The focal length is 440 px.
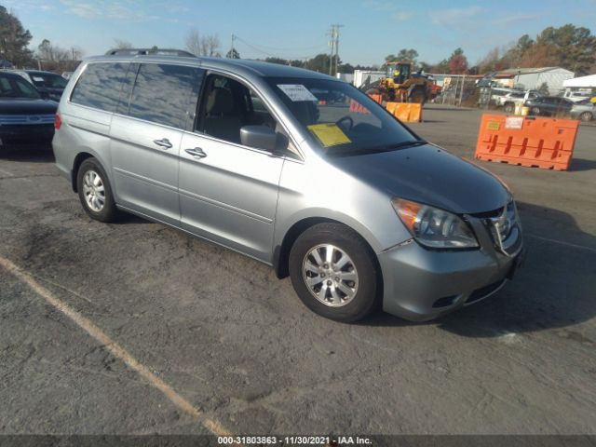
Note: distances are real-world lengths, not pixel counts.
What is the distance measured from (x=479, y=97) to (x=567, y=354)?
142 ft

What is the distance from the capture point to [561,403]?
100 inches

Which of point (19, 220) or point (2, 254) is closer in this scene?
point (2, 254)

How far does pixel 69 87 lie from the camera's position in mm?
5172

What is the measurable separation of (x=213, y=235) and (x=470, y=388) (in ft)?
7.62

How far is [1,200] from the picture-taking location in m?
5.71

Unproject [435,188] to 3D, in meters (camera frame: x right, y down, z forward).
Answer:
(0.96, -0.24, 3.07)

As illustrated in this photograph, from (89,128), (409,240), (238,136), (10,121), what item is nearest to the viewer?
(409,240)

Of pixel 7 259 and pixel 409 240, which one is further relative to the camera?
pixel 7 259

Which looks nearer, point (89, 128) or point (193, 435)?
point (193, 435)

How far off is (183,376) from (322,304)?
3.67 ft

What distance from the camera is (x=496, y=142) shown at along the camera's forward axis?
10.5m

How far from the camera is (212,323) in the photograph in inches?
125

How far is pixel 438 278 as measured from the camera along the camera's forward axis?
2.78 m

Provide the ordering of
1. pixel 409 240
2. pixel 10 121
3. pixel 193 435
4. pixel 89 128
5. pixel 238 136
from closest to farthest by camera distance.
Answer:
pixel 193 435, pixel 409 240, pixel 238 136, pixel 89 128, pixel 10 121

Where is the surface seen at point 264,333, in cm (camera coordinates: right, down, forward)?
(-24, 77, 308)

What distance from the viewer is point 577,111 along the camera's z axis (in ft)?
91.7

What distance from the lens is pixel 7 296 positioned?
132 inches

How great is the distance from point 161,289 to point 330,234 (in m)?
1.53

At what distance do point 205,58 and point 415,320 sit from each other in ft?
9.81

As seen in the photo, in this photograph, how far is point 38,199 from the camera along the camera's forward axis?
19.1ft

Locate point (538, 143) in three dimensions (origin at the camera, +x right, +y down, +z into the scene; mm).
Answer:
(5484, -1814, 10008)

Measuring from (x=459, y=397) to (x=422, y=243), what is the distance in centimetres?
93
